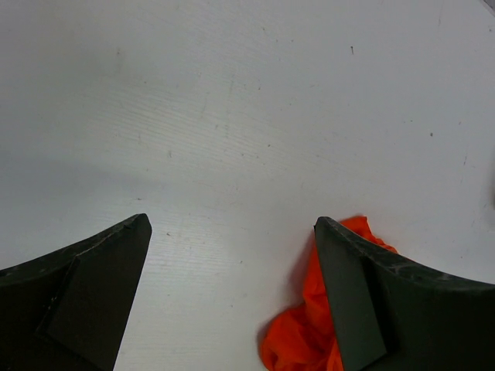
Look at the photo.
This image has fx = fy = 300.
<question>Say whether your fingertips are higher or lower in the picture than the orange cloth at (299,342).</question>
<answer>higher</answer>
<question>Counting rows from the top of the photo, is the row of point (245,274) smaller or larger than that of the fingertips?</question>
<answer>larger</answer>
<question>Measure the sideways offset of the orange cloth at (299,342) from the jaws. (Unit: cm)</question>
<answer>right 7.6</answer>
